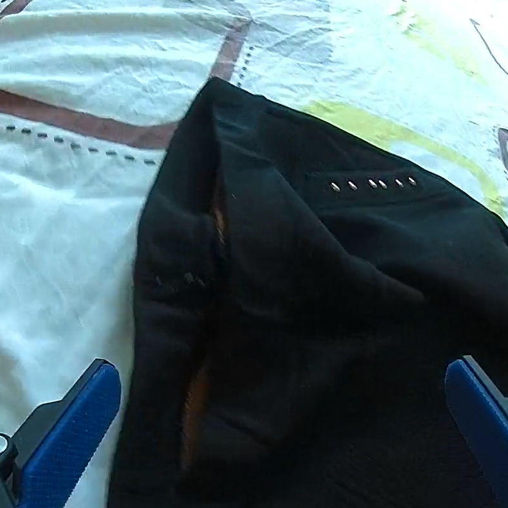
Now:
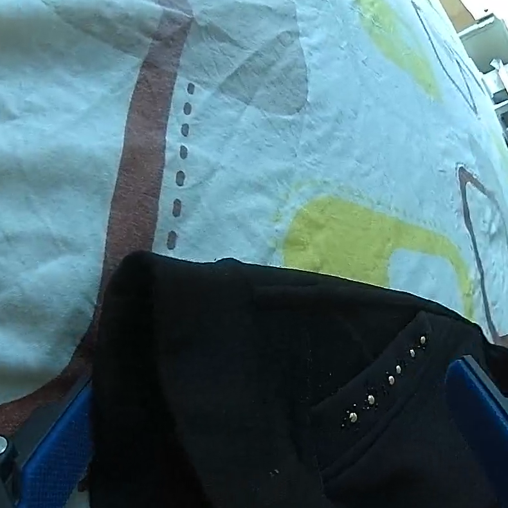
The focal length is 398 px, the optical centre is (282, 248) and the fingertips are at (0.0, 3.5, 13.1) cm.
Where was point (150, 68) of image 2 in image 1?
[229, 39]
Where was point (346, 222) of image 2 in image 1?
[353, 115]
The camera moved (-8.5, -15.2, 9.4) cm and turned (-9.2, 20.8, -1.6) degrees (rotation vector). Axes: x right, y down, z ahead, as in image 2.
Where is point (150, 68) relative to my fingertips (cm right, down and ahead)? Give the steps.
In image 1: (229, 39)
Lens distortion: too large to triangulate
Estimated depth ≈ 14.0 cm
Right of the camera ≈ -5.3 cm
Down from the camera ≈ -7.1 cm
From the fingertips = (right, down, depth) − fingertips = (-5.3, -7.1, 14.0) − (0.0, 3.5, 13.1) = (-5.3, -10.6, 0.9) cm
Between the fingers? no
